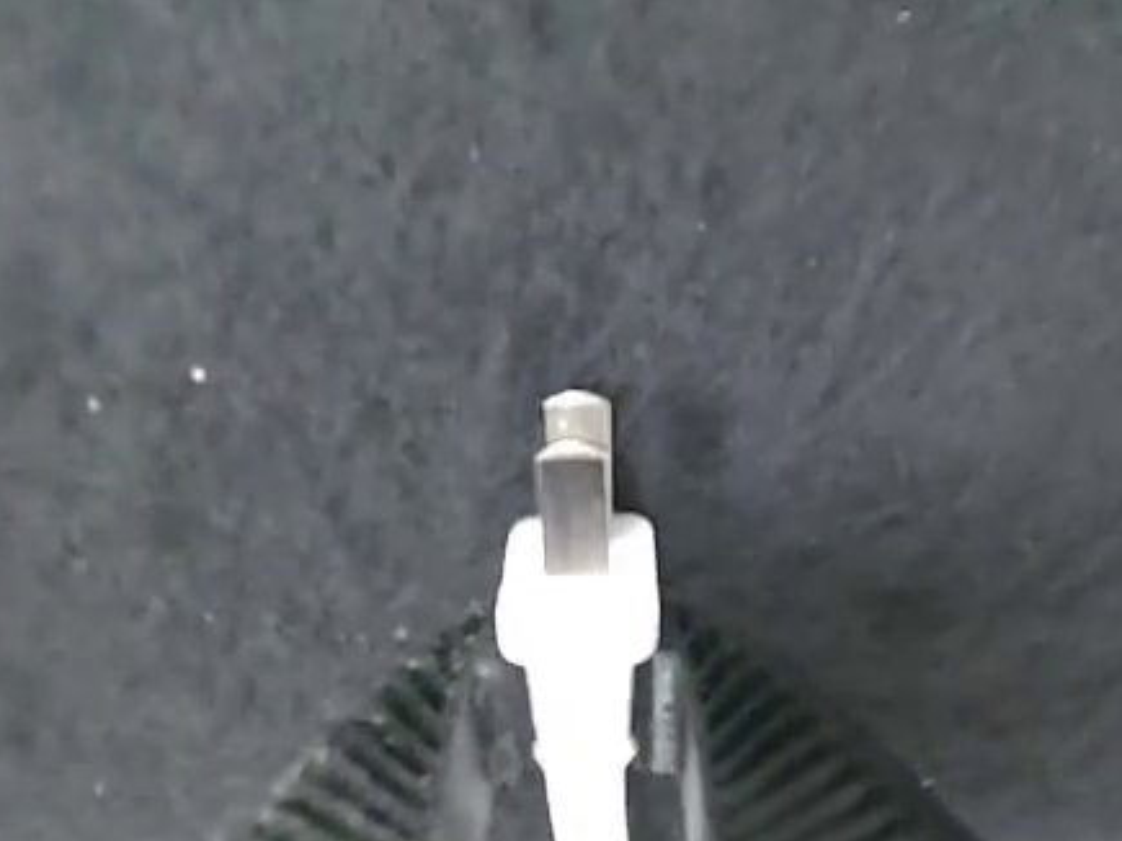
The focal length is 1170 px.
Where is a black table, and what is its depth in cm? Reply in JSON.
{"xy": [1084, 261], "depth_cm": 10.7}
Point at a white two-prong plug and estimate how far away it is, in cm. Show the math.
Location: (581, 550)
Opposite edges: (499, 641), (656, 641)
Size in the image = 656 − 499 = 157 px
Actual size ≈ 1.6 cm
Distance = focal length × actual size / size in the image = 1170 × 1.6 / 157 = 11.9 cm
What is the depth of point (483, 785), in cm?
11.1
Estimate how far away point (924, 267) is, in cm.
10.8
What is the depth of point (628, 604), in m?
0.114
